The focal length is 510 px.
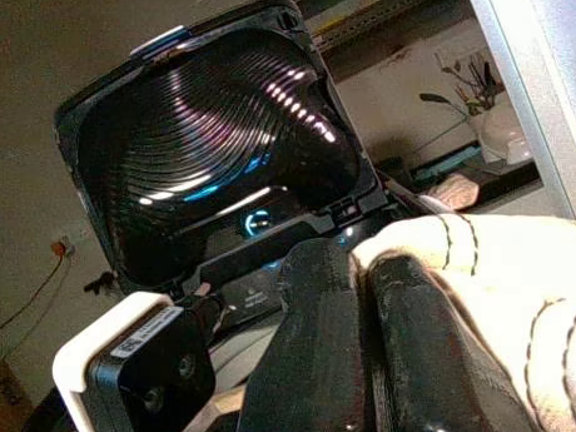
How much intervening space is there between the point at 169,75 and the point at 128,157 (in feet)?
0.480

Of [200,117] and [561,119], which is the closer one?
[561,119]

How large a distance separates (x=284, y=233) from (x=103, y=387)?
2.236 feet

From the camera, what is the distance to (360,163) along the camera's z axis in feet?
2.598

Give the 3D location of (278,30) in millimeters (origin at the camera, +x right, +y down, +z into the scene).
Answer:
(-13, -280, 764)

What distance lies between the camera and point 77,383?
0.152 meters

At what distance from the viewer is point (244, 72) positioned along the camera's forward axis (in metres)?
0.780

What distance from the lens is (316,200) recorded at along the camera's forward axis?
32.22 inches

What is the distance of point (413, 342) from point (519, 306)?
29 mm

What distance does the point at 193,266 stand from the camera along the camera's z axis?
2.791 feet

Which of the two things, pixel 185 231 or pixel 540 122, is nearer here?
pixel 540 122

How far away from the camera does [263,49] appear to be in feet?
2.526

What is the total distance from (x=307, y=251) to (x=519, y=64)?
34.4cm

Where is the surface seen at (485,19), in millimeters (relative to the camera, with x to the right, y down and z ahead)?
(152, -151, 378)

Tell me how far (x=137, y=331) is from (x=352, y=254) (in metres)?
0.098

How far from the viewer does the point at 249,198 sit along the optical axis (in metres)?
0.816

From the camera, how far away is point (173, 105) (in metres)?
0.801

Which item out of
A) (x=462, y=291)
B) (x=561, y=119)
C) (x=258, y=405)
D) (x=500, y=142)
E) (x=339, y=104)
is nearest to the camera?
(x=258, y=405)

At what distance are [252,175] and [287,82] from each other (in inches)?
6.10

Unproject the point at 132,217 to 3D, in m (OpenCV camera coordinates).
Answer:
(-0.253, 0.001, 0.841)

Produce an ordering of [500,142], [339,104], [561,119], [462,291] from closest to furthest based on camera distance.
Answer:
[462,291] < [561,119] < [339,104] < [500,142]

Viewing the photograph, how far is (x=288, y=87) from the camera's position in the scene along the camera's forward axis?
0.776m
